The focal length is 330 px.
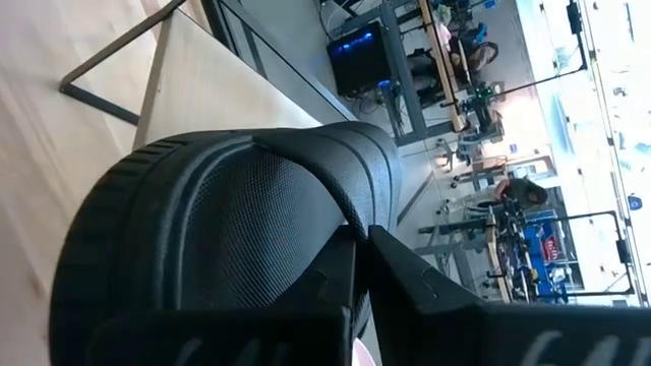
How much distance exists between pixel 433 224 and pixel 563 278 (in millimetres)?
1525

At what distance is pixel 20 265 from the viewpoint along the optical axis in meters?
0.227

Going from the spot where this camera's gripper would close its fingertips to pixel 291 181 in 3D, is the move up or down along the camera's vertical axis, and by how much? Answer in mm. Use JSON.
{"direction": "up", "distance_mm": 20}

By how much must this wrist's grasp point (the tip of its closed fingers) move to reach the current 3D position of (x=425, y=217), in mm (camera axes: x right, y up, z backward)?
(1110, -365, -3814)

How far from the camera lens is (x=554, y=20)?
11.451ft

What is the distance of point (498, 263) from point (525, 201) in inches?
37.36

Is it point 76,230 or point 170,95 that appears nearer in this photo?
point 76,230

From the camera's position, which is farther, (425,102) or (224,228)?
(425,102)

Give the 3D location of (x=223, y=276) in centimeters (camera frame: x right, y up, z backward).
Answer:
(-3.5, -2.9, -10.6)

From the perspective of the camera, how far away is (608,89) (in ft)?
11.430

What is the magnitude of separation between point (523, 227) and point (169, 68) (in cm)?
411.1

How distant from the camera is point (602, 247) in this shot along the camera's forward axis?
3623 millimetres

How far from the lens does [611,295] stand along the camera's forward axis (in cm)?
364.0

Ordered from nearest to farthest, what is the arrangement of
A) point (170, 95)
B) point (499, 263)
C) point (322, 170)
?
point (322, 170) → point (170, 95) → point (499, 263)

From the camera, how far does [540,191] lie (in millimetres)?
3707

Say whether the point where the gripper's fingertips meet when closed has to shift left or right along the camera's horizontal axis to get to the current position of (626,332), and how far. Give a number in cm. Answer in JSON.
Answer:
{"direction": "right", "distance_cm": 2.2}

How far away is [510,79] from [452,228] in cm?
184.7

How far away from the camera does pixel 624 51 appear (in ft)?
11.013

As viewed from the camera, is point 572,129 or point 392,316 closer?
point 392,316

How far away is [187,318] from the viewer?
35mm

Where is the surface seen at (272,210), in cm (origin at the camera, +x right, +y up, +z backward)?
(-2.2, -1.0, -12.2)

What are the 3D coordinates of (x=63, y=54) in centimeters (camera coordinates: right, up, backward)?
(-23.0, 11.2, -27.9)

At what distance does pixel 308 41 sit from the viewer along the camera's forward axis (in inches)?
101.72

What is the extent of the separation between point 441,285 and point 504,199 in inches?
164.91

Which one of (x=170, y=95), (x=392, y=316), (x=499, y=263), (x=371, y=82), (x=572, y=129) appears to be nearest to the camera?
(x=392, y=316)

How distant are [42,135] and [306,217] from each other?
25.1 cm

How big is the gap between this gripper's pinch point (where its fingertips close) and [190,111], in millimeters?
146
